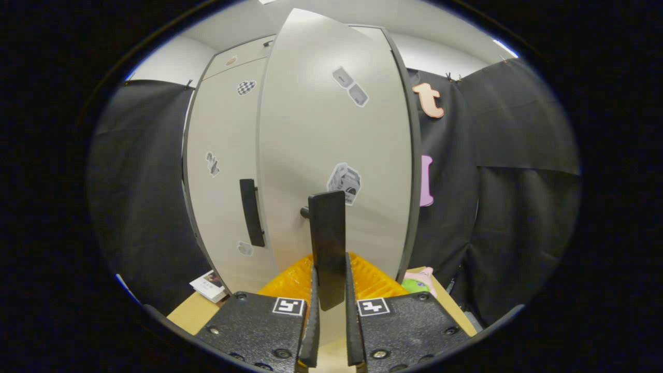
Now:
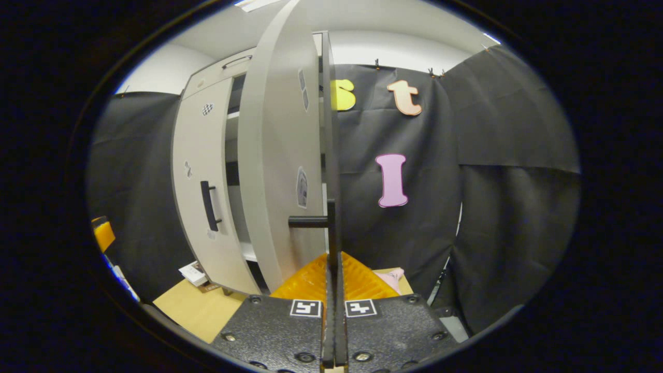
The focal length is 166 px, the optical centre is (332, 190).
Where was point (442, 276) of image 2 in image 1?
[456, 273]
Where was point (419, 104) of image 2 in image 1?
[441, 107]
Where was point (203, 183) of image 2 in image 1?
[243, 182]
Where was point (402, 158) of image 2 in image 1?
[429, 159]
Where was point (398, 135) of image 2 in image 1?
[424, 136]
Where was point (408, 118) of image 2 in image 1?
[432, 120]
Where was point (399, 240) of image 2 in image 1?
[423, 240]
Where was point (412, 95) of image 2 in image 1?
[435, 98]
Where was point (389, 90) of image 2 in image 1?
[415, 92]
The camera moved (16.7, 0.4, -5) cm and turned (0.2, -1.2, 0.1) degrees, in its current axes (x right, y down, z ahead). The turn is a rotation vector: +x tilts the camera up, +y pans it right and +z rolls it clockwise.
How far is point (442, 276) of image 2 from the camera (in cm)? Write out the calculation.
Same point in image 1: (456, 273)
Lens distortion: too large to triangulate
Estimated depth ≈ 90.8 cm
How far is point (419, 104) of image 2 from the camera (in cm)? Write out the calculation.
Same point in image 1: (441, 107)
Lens distortion: too large to triangulate
Estimated depth ≈ 78.6 cm
